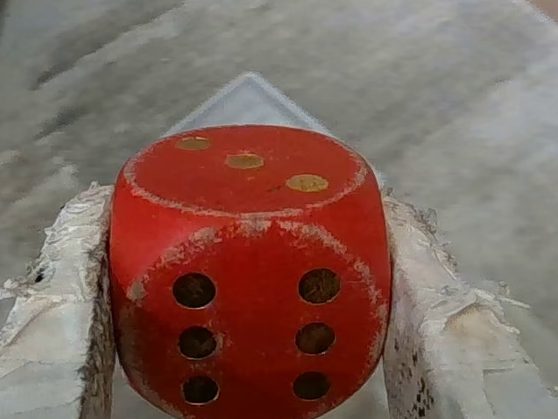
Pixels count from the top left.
Is the surface at (408, 2) farther from the camera than the surface at (525, 266), or is it the other way around?

The surface at (408, 2).

Distance from the surface at (513, 196) to the surface at (525, 266)?

98 mm.

What depth would a depth sensor at the camera report for the surface at (364, 415)?

646 mm.

